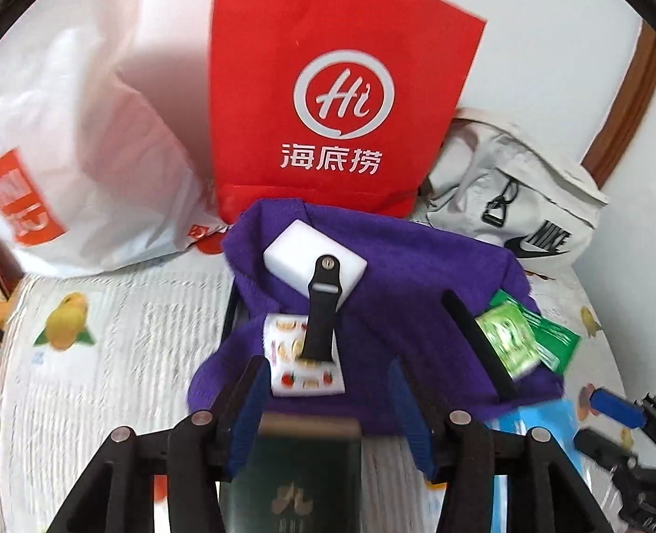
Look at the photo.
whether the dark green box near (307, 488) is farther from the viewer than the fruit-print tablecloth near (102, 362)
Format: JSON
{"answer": false}

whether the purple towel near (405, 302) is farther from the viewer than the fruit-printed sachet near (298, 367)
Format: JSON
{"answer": true}

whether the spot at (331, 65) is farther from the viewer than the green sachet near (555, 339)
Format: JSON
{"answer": false}

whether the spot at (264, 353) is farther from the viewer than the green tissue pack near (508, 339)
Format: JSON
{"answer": false}

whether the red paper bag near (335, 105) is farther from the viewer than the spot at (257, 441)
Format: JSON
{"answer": true}

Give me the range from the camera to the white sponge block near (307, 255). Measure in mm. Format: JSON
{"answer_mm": 252}

